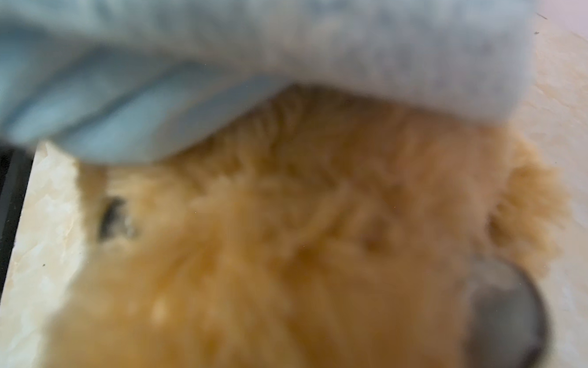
**Out of the surface at (541,140) and the surface at (567,351), which one is the farther away?**
The surface at (541,140).

**Quick one: depth of the surface at (561,326) (millimetres)?**
About 216 mm.

**How far away from the viewer does the surface at (27,217) sit (millimetres)?**
About 216 mm.

**Quick one: the surface at (545,20) or the surface at (571,94), which is farther out from the camera?**
The surface at (545,20).

**How far does the surface at (587,237) lie from the point of view of this shot (millimetres)?**
About 254 mm.

**How far is the surface at (571,94) to the surface at (545,20) (millimetres)?**
About 190 mm.

